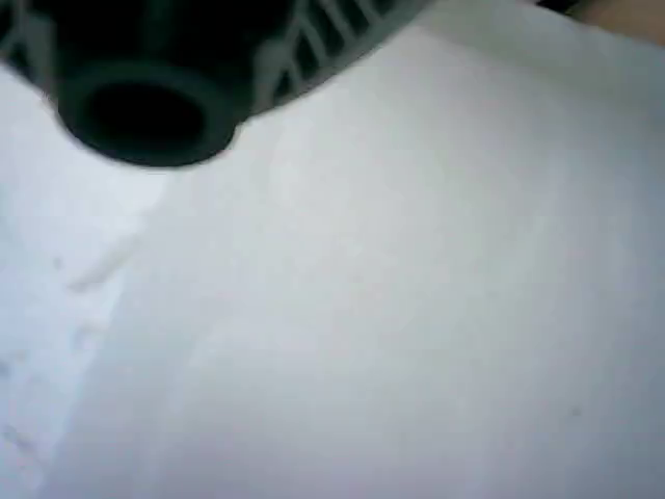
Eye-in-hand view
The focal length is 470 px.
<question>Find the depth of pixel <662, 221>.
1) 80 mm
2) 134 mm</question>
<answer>2) 134 mm</answer>
